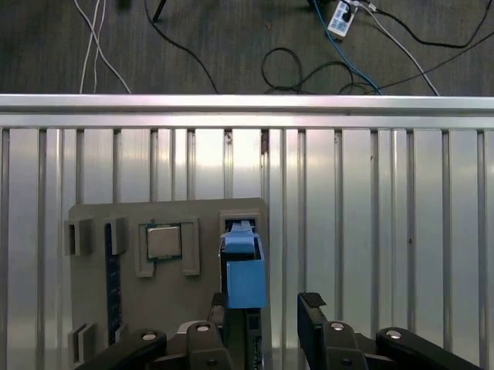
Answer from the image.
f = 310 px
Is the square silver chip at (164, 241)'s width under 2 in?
Yes
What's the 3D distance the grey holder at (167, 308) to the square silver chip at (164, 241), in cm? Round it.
7 cm
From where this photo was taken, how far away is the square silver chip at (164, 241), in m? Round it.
0.31 m
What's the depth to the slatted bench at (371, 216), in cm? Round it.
34 cm
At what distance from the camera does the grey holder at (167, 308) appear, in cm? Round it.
32 cm
